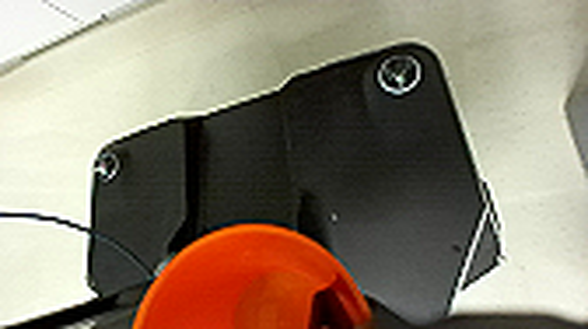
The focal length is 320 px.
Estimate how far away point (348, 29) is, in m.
0.772
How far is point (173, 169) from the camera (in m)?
0.550
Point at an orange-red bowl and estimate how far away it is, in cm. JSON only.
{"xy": [246, 285], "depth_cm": 15.1}
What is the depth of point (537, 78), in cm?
61.9
